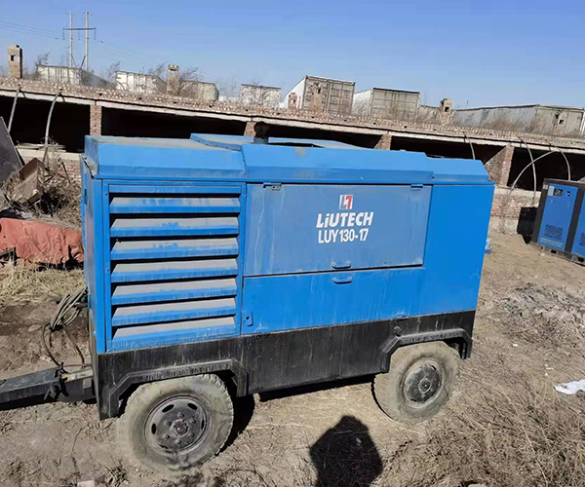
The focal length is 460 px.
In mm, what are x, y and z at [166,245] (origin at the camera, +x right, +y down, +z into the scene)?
(-887, 17, 3250)

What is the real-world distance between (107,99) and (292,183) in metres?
10.1

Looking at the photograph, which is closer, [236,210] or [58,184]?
[236,210]

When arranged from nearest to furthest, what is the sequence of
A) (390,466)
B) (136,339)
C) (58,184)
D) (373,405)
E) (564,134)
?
(136,339) → (390,466) → (373,405) → (58,184) → (564,134)

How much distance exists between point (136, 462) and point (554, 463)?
11.5ft

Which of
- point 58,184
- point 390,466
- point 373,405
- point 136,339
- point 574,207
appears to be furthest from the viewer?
point 574,207

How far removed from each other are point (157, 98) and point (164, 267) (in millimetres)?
10125

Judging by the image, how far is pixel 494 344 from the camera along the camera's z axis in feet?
22.0

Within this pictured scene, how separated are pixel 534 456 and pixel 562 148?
14441 mm

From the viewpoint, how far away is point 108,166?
2977mm

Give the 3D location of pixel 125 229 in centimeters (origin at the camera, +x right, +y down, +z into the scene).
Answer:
(-111, -9, 308)

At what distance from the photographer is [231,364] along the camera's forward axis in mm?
3562

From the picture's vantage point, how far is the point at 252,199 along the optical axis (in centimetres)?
344

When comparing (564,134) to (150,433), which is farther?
(564,134)

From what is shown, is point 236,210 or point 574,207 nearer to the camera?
point 236,210

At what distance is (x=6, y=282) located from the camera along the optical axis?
6.62m

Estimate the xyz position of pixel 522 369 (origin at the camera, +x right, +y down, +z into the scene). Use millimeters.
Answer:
(2963, 1629, 5969)

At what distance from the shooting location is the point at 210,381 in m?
3.57

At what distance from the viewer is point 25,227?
691 cm

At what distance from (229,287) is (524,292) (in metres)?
7.39

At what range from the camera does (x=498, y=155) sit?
15.3 metres

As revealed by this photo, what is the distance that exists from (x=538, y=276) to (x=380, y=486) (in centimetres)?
839

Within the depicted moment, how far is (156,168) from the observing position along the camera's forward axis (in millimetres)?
3117
